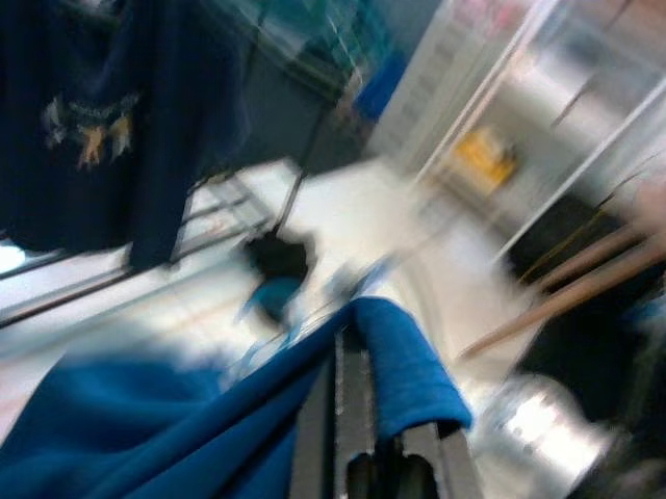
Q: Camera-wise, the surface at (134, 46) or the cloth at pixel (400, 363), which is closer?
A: the cloth at pixel (400, 363)
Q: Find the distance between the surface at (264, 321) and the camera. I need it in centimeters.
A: 120.1cm
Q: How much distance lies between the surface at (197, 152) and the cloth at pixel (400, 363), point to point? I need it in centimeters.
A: 67.0cm
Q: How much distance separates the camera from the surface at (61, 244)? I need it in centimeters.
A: 71.2cm
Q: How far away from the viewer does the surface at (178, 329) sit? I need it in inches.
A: 43.2in
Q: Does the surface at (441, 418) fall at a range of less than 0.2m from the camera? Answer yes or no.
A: yes
